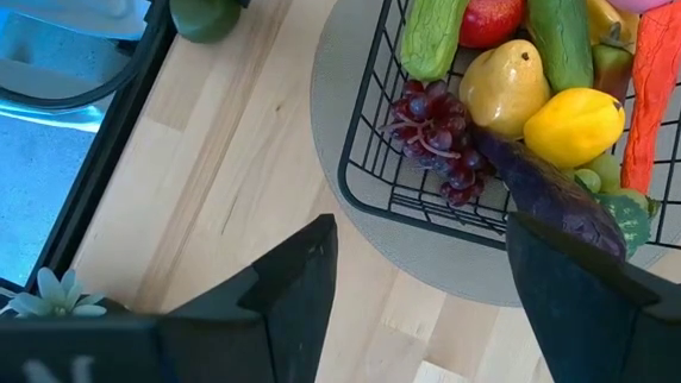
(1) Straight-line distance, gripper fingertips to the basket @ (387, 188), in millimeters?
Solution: 241
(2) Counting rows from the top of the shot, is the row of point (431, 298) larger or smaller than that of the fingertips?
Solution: larger
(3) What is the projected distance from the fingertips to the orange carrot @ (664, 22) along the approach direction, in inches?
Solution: 7.4
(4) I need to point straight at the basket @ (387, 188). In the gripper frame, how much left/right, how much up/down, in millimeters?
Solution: left 3; down 83
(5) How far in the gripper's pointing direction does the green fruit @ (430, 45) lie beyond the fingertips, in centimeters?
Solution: 18.6
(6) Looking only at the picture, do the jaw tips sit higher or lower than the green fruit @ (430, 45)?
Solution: lower
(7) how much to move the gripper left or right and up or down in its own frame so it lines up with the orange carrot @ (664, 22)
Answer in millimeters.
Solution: right 189; up 60
